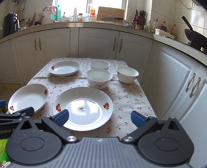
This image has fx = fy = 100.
[request] does the camera sit more than 0.2 m from the cherry-print cloth table at x=129, y=98
Return a boolean.
[reply] True
[request] distance from camera to the point at x=115, y=7, in metres?
[reply] 1.060
[request] Looking at this photo, what's the depth of the point at x=165, y=68, in metres?
[reply] 0.685
[request] Say the depth of the point at x=84, y=118. (in metres)
[reply] 0.275
[request] what depth is the point at x=52, y=30 at
(in metres)
[reply] 0.738
[request] How much is the distance from the point at x=52, y=30 to the cherry-print cloth table at x=129, y=98, in metres?
[reply] 0.924
[request] How far apart are the point at x=115, y=104 and the point at x=139, y=52 in real space, point to point, in metres?
[reply] 0.819
